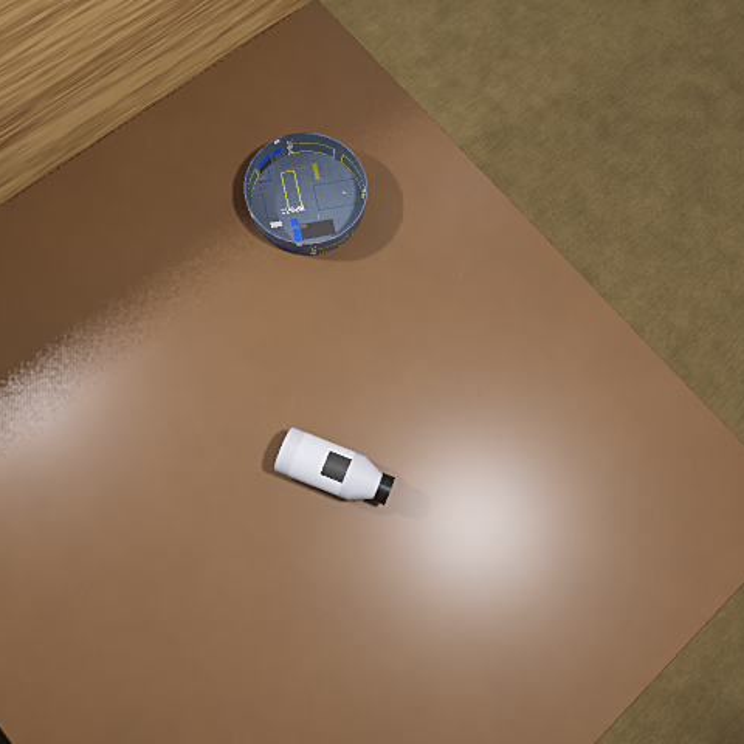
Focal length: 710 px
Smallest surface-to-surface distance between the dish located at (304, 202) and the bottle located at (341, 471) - 19.6 centimeters
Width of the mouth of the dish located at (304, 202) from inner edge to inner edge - 13.1 centimeters
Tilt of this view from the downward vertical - 14°
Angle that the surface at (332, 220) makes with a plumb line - 90°
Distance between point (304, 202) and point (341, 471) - 31.6 centimeters
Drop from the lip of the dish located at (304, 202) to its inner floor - 3.4 centimeters
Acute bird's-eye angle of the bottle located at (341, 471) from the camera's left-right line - 22°
